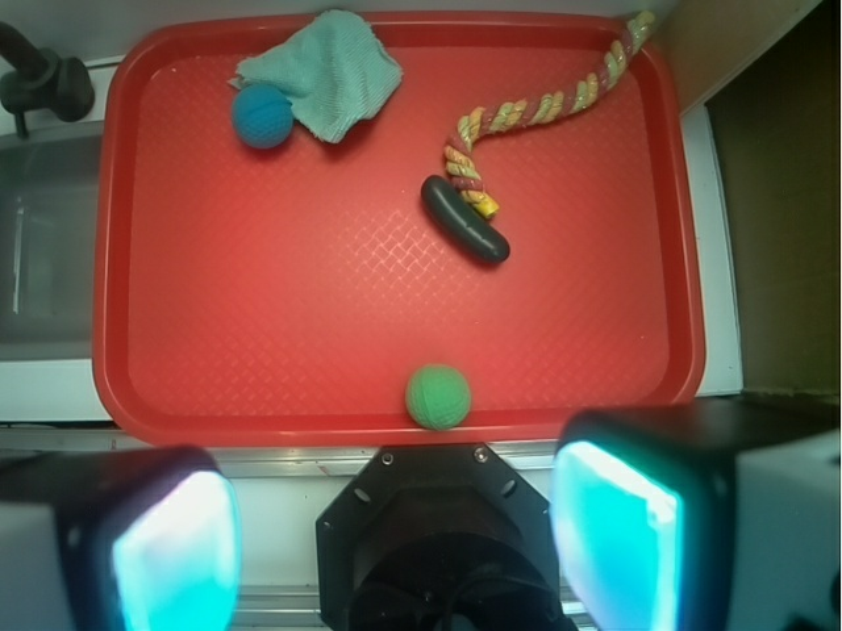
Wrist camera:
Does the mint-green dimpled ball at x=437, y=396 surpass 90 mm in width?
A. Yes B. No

B

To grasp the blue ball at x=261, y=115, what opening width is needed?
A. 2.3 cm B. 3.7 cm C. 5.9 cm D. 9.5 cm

B

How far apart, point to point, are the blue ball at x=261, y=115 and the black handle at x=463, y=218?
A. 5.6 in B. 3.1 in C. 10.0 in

A

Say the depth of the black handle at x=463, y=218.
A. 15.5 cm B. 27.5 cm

B

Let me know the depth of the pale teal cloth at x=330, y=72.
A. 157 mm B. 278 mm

B

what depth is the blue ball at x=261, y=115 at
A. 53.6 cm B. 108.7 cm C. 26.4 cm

C

